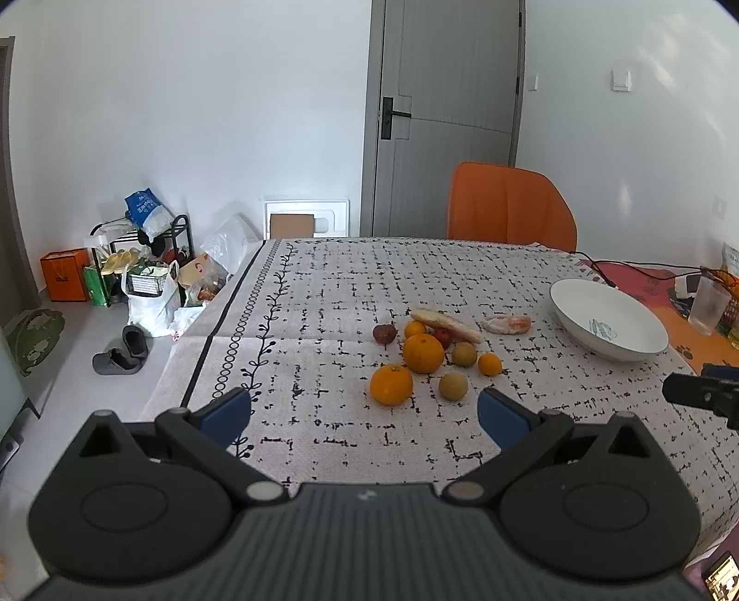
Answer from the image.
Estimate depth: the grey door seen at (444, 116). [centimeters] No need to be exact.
About 161 cm.
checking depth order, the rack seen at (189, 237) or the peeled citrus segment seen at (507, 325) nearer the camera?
The peeled citrus segment.
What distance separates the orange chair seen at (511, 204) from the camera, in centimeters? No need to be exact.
About 97 cm.
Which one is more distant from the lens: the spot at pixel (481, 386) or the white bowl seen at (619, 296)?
The white bowl seen at (619, 296).
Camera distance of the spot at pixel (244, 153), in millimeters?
About 1632 mm.
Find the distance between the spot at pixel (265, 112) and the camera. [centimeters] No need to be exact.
About 153 cm.
